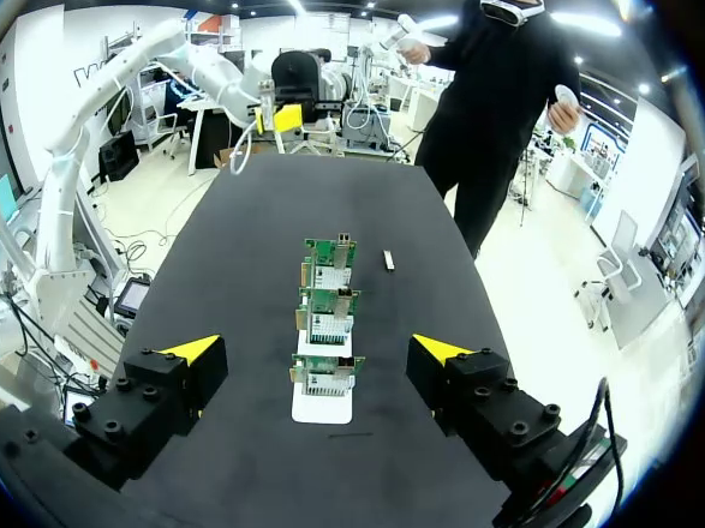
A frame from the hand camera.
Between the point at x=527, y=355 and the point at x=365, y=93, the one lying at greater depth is the point at x=365, y=93.
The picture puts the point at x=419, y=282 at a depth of 47cm.
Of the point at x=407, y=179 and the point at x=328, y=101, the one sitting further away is the point at x=407, y=179.
